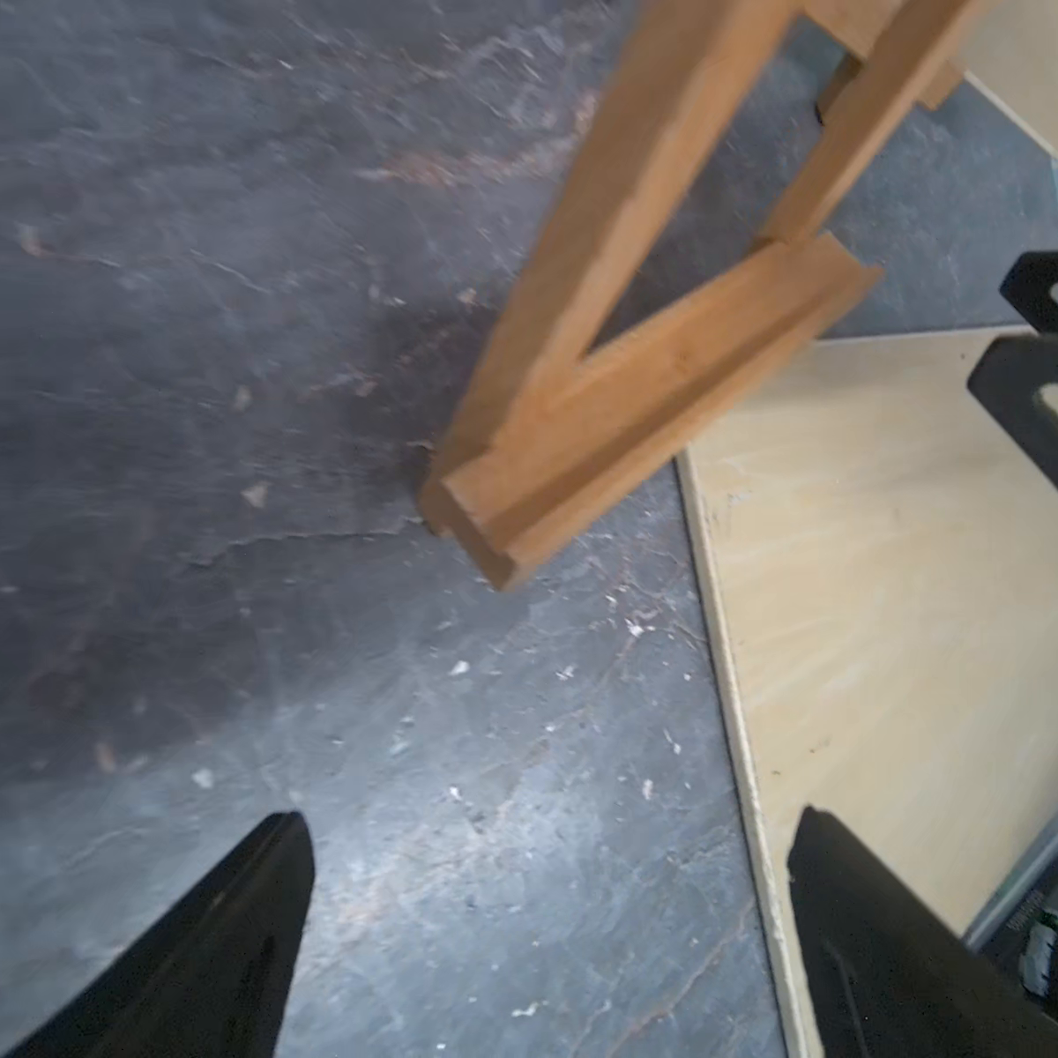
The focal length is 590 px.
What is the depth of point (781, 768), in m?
0.245
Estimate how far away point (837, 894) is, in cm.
8.0
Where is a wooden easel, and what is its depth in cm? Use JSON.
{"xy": [574, 420], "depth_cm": 15.3}
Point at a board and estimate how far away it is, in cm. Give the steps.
Pixel: (915, 633)
Edges: (860, 340), (969, 919)
Size in the image = sqrt((969 - 860)**2 + (919 - 340)**2) = 589 px
Real size ~ 29.6 cm
Depth = focal length * real size / size in the image = 590 * 29.6 / 589 = 29.7 cm
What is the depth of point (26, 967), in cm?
12.6
